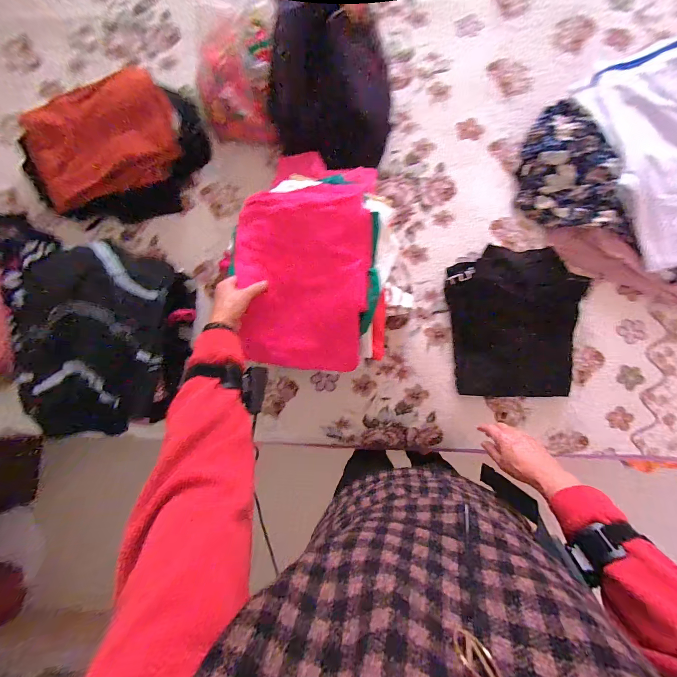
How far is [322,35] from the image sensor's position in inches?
22.60

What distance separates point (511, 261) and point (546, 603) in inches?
22.19

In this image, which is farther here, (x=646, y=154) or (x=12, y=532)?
(x=646, y=154)

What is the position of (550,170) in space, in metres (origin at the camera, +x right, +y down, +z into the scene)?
(0.440, -0.349, 0.612)

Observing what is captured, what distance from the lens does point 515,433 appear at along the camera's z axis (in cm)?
47.7

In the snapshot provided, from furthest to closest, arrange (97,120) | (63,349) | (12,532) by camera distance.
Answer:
(97,120), (63,349), (12,532)

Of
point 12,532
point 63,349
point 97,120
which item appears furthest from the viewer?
point 97,120

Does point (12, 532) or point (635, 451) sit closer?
point (12, 532)

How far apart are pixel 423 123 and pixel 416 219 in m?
0.227

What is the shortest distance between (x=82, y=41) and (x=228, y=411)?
1019 mm

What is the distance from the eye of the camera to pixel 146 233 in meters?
0.700

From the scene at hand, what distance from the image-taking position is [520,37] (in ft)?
2.222

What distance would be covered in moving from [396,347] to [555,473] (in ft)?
1.139

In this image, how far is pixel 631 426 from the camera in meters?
0.649

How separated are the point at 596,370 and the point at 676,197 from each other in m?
0.363

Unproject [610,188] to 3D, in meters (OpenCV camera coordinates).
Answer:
(0.546, -0.302, 0.589)

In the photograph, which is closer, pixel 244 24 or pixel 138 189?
pixel 244 24

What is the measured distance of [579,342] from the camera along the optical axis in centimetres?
63.4

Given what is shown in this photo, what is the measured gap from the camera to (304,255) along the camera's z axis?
52.5 cm

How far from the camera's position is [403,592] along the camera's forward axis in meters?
0.204

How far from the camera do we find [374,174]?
2.003ft

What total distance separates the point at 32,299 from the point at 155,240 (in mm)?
266

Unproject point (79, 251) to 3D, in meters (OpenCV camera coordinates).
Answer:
(-0.612, -0.207, 0.740)
